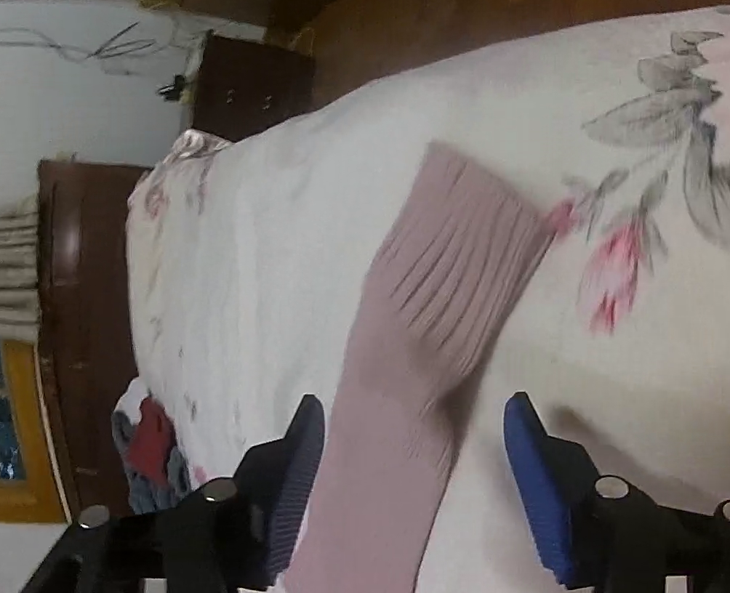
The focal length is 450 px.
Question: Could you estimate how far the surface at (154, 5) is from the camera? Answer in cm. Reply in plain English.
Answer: The surface at (154, 5) sits about 142cm away.

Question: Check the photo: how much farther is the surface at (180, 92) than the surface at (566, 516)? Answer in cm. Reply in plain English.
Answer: Approximately 137cm.

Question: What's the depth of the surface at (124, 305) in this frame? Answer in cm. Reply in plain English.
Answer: Estimated at 158cm.

